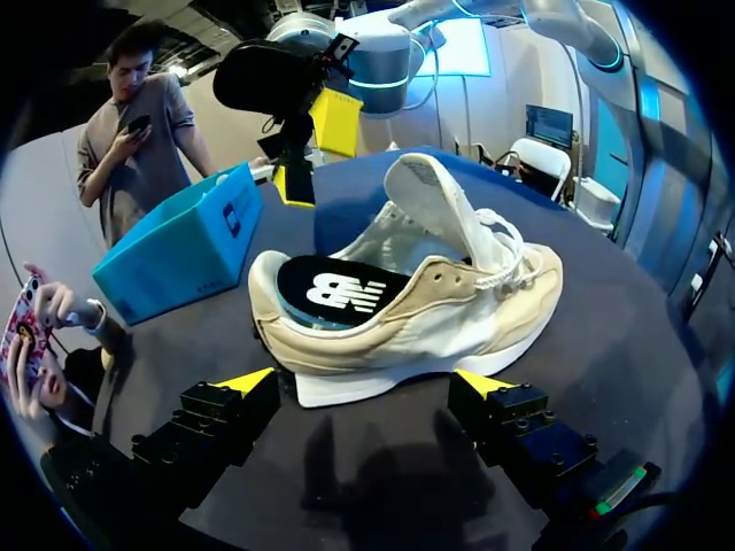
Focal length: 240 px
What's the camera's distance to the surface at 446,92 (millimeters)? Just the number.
1583

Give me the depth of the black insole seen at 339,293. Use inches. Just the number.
6.1

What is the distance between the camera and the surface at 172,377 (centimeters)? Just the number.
21.8

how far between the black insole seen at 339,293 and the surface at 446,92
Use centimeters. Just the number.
232.2

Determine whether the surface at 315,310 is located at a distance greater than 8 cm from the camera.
yep

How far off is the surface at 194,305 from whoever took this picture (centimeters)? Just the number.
32.1

